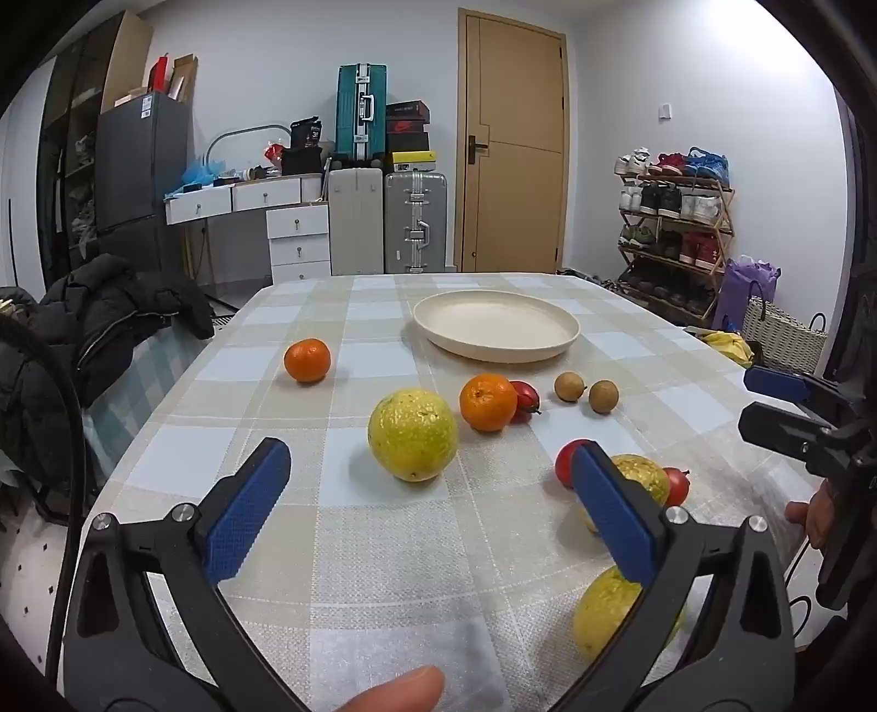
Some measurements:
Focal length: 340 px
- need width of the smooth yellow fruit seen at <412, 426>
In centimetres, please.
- 5.3 cm or so.
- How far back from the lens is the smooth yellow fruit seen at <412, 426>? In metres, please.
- 0.179 m.
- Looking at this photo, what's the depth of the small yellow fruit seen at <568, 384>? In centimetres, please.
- 27.5 cm, roughly.
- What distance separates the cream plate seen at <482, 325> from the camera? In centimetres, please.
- It's about 42.7 cm away.
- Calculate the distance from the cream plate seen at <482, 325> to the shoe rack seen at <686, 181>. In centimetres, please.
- They're about 184.8 cm apart.
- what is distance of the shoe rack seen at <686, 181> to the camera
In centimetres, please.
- Around 130.7 cm.
